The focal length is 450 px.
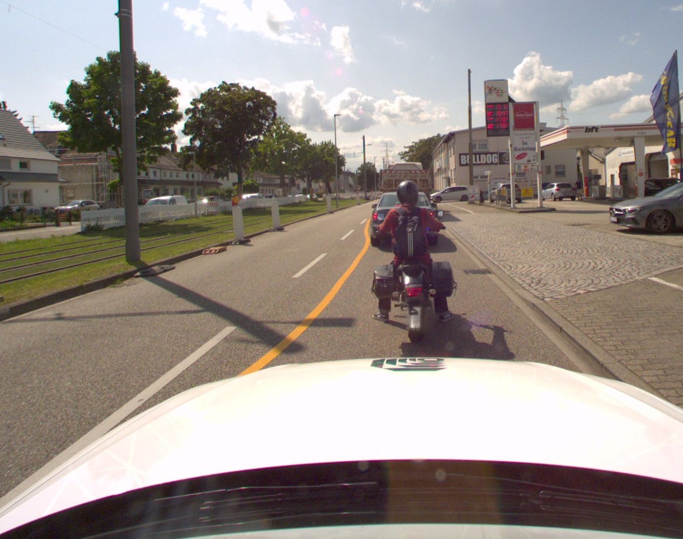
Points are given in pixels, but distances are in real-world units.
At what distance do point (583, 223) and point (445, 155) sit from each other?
158 feet

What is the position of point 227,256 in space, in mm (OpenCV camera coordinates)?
(-2858, -410, 12217)

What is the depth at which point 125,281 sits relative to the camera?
9.63 metres

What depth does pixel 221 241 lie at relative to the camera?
1496 cm

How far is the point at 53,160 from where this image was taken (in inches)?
1791

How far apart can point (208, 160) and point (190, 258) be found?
29266 mm

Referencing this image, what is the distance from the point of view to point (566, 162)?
54.4 m

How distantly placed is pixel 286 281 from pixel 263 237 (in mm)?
8941

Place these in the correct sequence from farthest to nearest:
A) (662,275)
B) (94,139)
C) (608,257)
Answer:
(94,139) → (608,257) → (662,275)

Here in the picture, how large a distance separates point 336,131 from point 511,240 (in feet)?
105

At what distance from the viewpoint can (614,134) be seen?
991 inches

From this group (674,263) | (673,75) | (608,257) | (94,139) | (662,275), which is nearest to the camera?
(662,275)

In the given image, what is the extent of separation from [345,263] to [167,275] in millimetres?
3652

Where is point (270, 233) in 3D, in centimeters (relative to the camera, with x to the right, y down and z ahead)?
(-273, -150, 1844)

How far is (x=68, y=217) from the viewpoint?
37.5m

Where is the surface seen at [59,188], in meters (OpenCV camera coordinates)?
(-29.82, -8.90, 51.77)

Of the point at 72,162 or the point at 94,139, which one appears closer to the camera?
the point at 94,139

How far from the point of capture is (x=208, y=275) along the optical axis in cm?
939

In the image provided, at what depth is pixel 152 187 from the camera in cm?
6203

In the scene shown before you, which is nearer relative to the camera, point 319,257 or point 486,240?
point 319,257

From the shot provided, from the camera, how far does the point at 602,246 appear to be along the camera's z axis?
9.27 m

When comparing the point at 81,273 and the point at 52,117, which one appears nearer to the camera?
the point at 81,273

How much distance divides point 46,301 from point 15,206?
1638 inches
